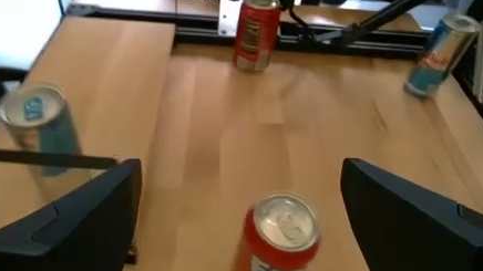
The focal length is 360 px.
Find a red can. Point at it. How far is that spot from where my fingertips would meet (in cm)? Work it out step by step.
Where the fingertips would meet: pixel (238, 173), depth ~ 11.0 cm
Red can: pixel (277, 239), depth ~ 28.3 cm
Ahead = object depth - fingertip depth = 28.3 - 11.0 = 17.3 cm
Right of the fingertips ~ 4.7 cm
Down from the fingertips ~ 8.3 cm
Straight-line distance = sqrt(ahead**2 + right**2 + down**2) = sqrt(17.3**2 + 4.7**2 + 8.3**2) = 19.8 cm
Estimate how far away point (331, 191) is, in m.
0.46
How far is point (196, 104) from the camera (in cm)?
55.5
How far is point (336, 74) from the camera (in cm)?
62.9
